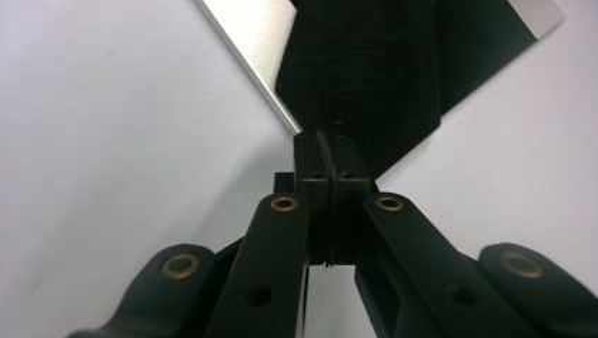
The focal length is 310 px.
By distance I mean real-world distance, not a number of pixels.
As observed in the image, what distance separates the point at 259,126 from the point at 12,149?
72 mm

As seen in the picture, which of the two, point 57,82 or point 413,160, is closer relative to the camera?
point 57,82

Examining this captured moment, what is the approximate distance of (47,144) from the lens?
9.2 centimetres

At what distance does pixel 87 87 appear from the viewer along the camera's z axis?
9.8 centimetres

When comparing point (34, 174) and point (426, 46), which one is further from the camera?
point (426, 46)

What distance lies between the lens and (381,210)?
2.74 inches

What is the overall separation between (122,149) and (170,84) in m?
0.027

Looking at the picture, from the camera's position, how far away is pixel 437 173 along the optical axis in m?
0.126

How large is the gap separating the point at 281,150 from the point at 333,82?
0.034m

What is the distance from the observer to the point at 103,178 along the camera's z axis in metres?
0.093

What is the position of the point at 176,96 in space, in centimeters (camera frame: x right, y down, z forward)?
(-4.1, -2.5, 10.4)

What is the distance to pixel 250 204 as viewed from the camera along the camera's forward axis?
0.103m

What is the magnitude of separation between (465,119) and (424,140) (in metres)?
0.025

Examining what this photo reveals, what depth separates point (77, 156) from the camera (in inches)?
3.66

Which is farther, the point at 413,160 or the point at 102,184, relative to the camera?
the point at 413,160

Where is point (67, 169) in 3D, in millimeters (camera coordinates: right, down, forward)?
(-69, 0, 92)

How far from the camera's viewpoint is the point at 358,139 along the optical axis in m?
0.112

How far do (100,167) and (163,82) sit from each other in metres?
0.034

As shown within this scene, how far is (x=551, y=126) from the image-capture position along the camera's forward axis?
14.9 centimetres

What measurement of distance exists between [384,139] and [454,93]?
43 mm

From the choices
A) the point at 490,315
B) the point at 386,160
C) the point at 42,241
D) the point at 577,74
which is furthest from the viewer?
the point at 577,74

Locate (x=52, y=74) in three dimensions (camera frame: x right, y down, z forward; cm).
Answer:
(-7.7, -2.9, 9.6)

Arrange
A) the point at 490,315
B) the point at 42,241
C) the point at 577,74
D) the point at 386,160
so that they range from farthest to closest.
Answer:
the point at 577,74 → the point at 386,160 → the point at 42,241 → the point at 490,315
